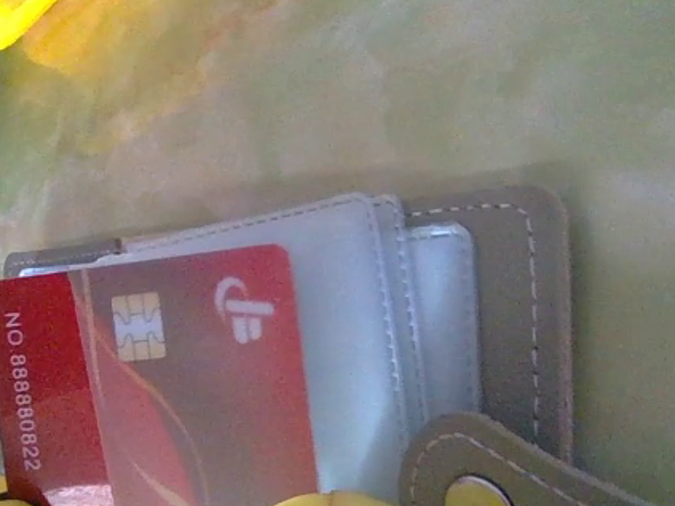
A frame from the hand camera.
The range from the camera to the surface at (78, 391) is 10.1 centimetres.
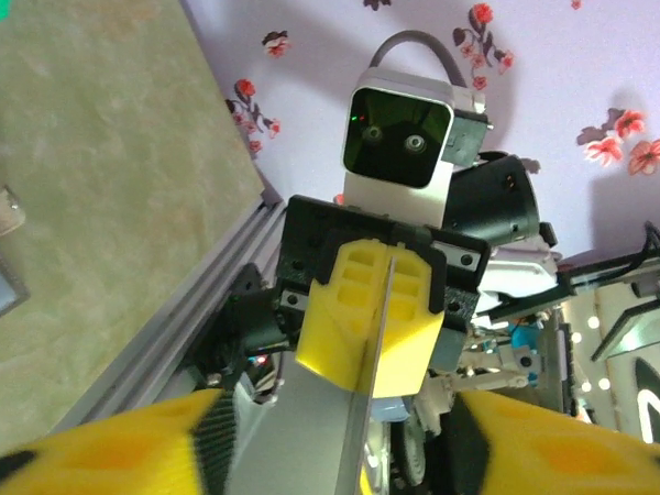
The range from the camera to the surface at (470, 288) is 21.4 centimetres.
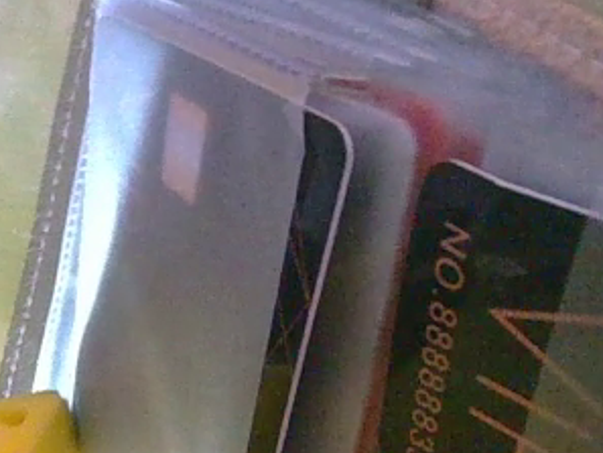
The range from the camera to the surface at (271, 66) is 9.1 centimetres.
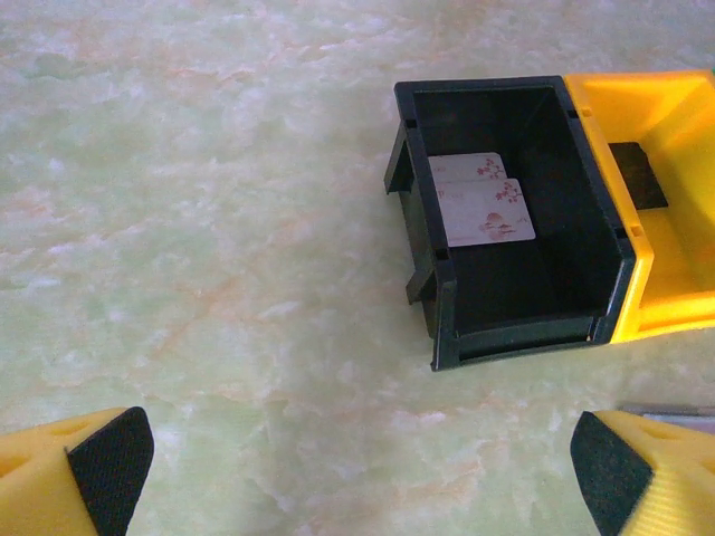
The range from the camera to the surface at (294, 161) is 34.8 centimetres.
